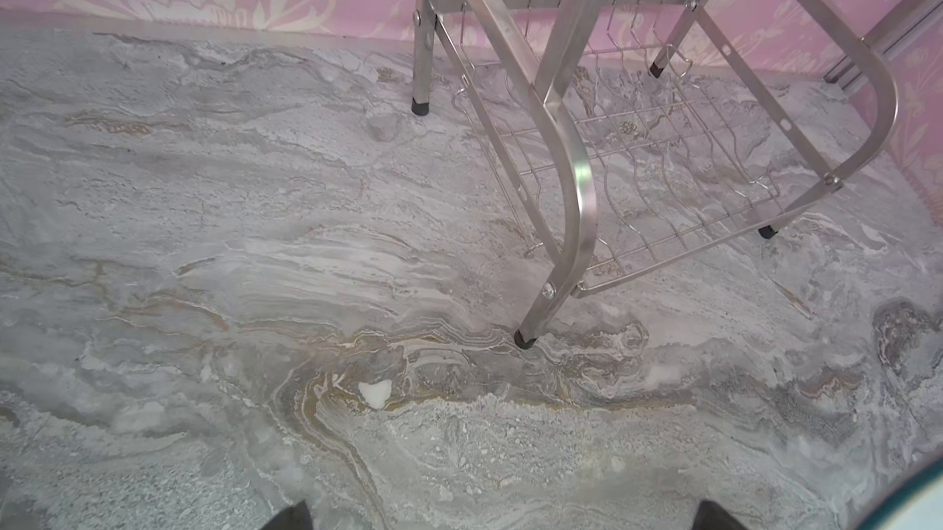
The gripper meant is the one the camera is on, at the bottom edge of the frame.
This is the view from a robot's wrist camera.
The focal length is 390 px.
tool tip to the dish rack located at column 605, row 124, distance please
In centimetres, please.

42.6 centimetres

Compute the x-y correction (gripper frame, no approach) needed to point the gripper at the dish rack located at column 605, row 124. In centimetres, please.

right by 12.0 centimetres; up by 5.4 centimetres

